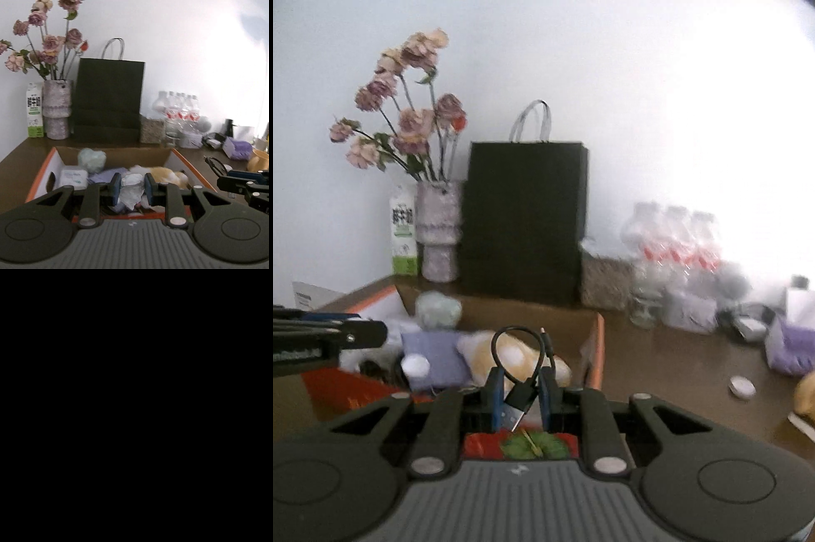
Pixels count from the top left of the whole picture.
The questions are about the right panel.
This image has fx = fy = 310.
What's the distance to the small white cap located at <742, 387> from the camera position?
36.1 cm

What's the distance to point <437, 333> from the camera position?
37.0 cm

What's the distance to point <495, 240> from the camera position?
65.0 cm

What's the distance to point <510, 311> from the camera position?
44.3 cm

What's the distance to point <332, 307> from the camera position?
53.3 cm

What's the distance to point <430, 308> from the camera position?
40.9 cm

